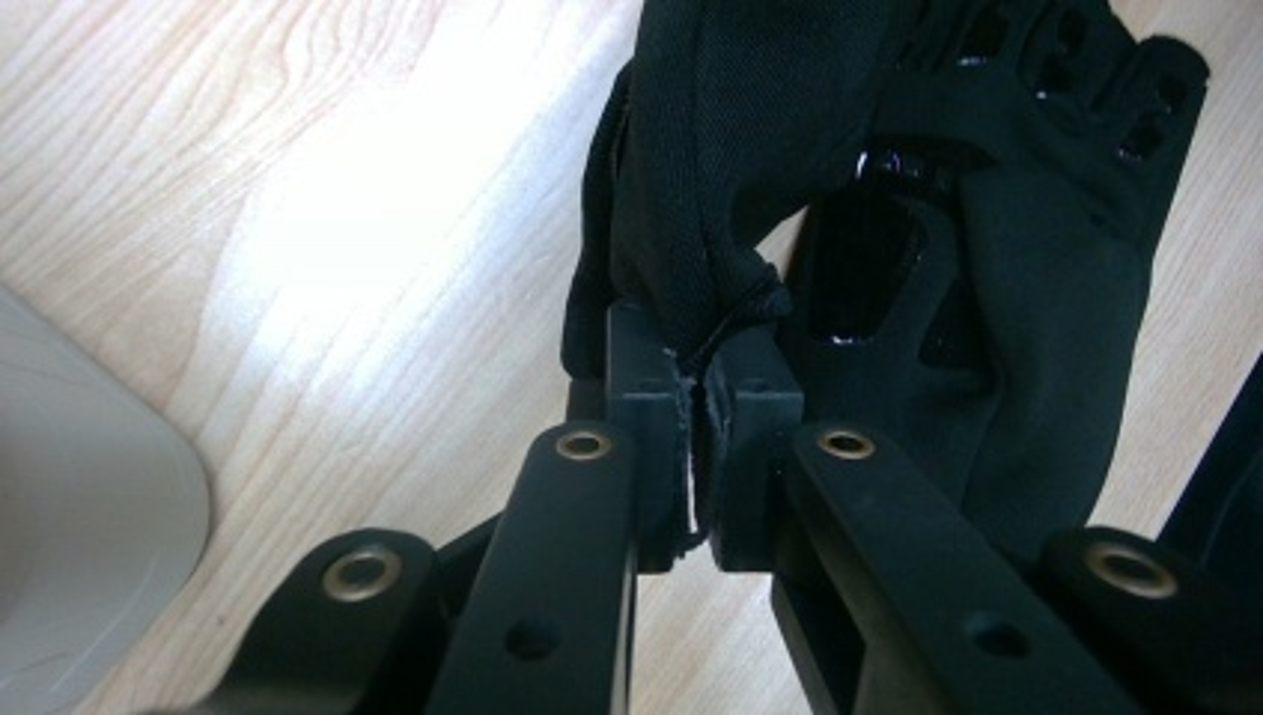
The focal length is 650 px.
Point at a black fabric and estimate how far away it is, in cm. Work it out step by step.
Location: (1032, 126)
Edges: (812, 217), (1144, 301)
Span in pixels = √((1144 − 812)² + (301 − 217)²) = 342 px
Real span ≈ 9.7 cm
Depth = focal length × real span ÷ span in pixels = 650 × 9.7 ÷ 342 = 18.4 cm
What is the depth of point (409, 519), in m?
0.17
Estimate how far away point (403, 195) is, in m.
0.18
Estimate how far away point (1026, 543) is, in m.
0.17
